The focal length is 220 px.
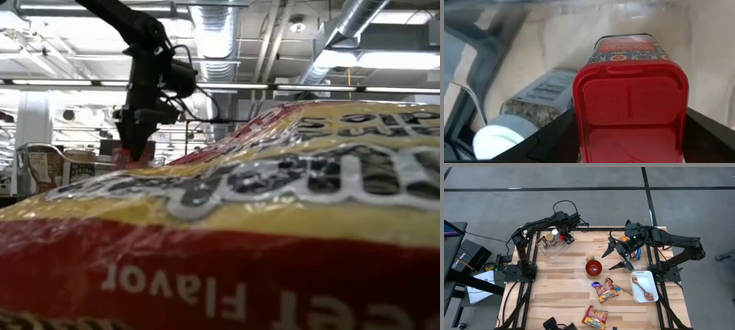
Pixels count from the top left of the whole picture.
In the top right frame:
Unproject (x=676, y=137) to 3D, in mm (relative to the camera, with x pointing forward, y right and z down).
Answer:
(87, 36, 23)

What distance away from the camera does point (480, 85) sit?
265 mm

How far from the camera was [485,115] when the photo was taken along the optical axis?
0.290m

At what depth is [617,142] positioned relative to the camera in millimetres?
94

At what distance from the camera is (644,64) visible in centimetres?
7.9

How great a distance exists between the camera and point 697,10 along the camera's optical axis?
169 mm

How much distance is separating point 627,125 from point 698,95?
5.35 inches

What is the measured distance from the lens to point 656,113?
3.35 inches

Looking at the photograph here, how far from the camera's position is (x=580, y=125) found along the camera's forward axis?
0.307ft

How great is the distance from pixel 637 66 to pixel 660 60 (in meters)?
0.010

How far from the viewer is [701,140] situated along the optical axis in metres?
0.076

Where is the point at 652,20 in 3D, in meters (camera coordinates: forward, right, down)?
(0.183, 0.055, -0.053)

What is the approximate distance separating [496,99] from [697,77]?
22.7 centimetres

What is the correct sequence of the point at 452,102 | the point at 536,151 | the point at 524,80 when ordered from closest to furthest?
1. the point at 536,151
2. the point at 524,80
3. the point at 452,102

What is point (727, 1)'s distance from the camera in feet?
0.525

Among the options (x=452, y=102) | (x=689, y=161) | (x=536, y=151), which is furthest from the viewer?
(x=452, y=102)

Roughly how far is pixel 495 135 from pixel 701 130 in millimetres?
111

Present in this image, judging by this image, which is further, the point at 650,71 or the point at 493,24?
the point at 493,24

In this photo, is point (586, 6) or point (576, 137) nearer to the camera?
point (576, 137)

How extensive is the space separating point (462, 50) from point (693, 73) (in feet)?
0.806

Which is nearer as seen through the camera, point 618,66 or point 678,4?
point 618,66

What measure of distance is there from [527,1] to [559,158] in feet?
0.586

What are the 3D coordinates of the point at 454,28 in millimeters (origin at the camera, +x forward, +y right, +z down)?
(204, -119, -48)
